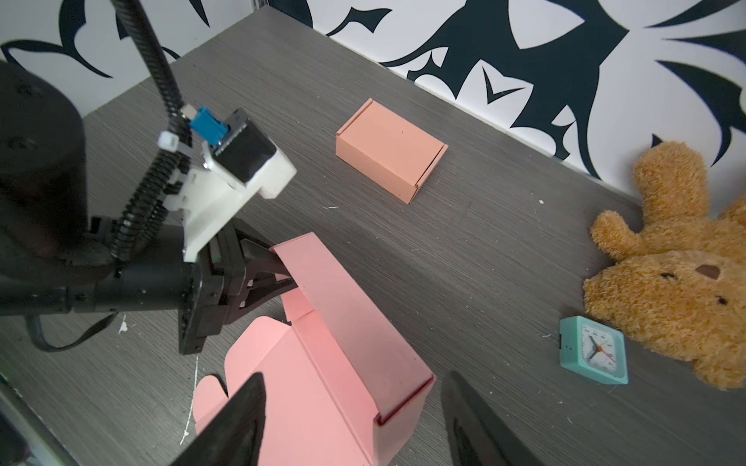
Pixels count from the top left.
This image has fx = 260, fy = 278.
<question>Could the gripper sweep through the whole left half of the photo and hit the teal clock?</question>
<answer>no</answer>
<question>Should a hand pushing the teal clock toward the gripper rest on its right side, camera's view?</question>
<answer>yes</answer>
